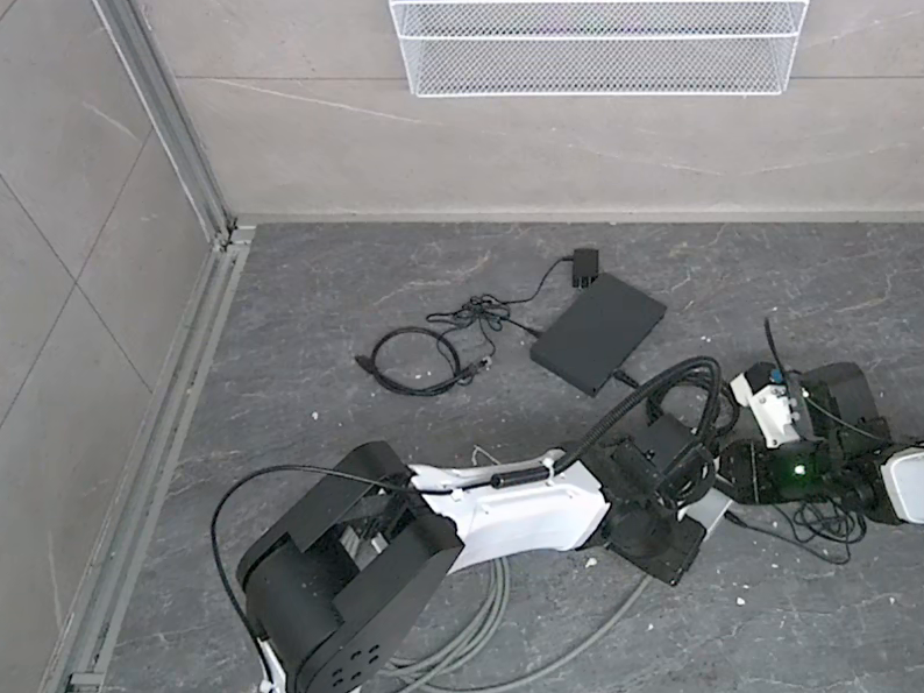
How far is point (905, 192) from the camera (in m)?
1.24
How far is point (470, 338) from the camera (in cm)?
110.4
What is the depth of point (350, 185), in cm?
122.5
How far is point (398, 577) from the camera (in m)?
0.48
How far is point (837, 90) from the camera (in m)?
1.11
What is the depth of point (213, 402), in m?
1.05
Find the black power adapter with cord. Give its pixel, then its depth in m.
(585, 263), 1.172 m
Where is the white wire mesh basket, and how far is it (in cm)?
(673, 23), 90.9 cm
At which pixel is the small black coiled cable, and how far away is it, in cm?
(368, 360), 106.6 cm
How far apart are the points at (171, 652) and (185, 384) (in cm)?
34.9
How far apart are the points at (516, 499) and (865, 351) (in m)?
0.66
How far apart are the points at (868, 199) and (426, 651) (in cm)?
86.5
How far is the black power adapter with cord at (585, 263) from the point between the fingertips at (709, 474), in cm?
35.4
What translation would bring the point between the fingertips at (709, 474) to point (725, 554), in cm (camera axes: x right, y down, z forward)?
1.2, 7.9, -3.8
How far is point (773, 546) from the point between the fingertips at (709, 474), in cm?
10.2
